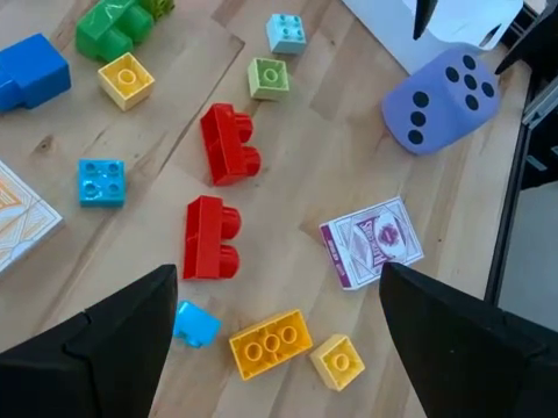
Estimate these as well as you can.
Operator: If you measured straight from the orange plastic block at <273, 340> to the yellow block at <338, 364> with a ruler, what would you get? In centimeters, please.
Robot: Approximately 6.3 cm
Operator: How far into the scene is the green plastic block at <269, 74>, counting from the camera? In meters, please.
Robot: Approximately 0.357 m
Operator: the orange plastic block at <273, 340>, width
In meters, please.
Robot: Approximately 0.035 m
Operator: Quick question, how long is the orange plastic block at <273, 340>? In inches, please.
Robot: Approximately 2.5 in
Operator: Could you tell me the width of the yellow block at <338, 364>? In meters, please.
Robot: Approximately 0.036 m
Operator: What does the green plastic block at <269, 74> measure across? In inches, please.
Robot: Approximately 1.5 in
